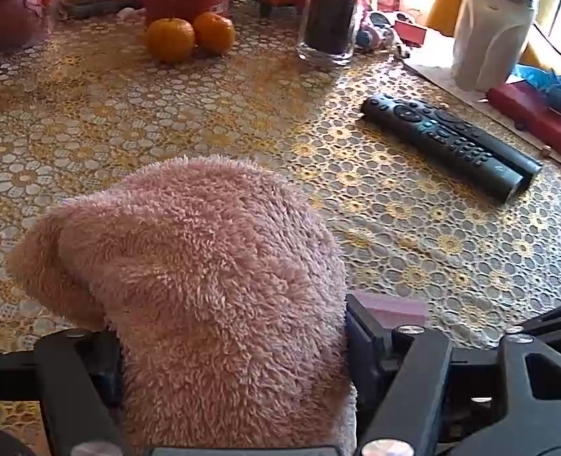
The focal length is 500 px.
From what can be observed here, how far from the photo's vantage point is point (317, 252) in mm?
127

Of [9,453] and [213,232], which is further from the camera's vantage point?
[213,232]

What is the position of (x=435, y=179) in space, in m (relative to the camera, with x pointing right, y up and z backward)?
(0.129, 0.038, -0.398)

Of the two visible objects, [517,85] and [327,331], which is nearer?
[327,331]

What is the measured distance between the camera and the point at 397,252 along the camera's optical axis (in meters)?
0.325

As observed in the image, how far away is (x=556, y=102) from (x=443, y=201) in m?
0.268

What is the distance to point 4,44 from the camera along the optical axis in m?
0.447

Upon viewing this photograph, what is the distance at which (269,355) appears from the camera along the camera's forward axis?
104 mm

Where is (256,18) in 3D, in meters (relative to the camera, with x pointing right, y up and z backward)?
(-0.030, 0.282, -0.626)

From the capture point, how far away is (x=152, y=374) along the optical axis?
3.91 inches

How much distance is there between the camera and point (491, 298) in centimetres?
30.6

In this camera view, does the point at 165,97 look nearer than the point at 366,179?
No

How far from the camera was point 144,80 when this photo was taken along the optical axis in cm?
44.3

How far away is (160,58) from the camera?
0.474 metres

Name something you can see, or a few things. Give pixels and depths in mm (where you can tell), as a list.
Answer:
- black remote (447,138): 419 mm
- pink fuzzy plush strawberry (209,278): 109 mm
- grey cup (491,32): 490 mm
- glass jar (331,6)

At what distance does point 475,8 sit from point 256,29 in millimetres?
273

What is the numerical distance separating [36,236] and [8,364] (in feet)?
0.161

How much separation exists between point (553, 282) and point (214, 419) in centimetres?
31.8
